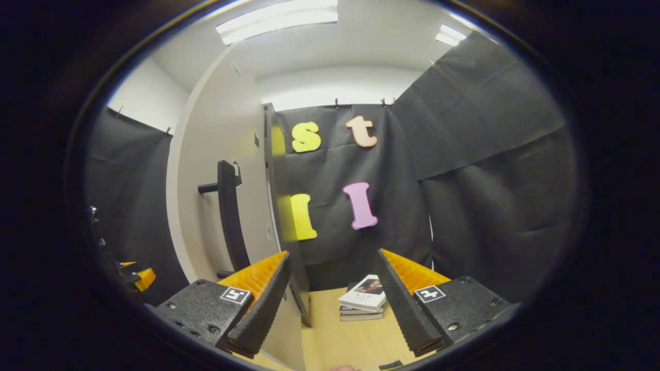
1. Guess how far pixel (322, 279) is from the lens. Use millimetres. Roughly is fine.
The depth is 803 millimetres.
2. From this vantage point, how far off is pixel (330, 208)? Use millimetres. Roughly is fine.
That's 917 millimetres.
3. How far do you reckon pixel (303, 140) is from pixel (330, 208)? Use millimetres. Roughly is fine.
Somewhere around 517 millimetres.
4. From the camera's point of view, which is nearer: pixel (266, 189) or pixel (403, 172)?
Pixel (266, 189).
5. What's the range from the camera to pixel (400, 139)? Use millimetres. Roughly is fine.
Approximately 920 millimetres.
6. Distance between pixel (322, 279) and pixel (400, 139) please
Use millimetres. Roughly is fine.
roughly 1058 millimetres
